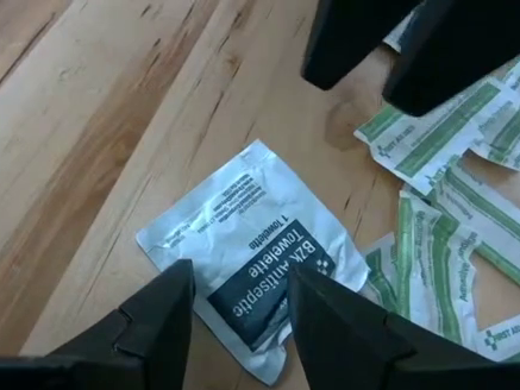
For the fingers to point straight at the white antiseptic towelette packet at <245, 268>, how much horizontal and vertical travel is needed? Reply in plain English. Move 0.1 cm right and 0.7 cm up to align with the white antiseptic towelette packet at <245, 268>.
